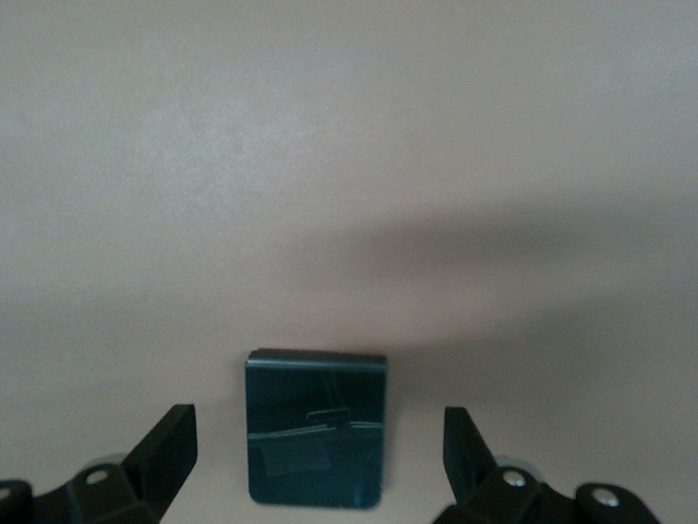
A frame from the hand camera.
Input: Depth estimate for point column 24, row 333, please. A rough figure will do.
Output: Around 234 millimeters
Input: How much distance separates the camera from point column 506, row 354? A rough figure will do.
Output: Around 221 millimeters
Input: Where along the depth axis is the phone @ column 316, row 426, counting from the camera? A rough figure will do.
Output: Around 217 millimeters
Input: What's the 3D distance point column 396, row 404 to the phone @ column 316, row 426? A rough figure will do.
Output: Around 45 millimeters
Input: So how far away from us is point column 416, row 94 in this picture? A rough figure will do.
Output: Around 202 millimeters
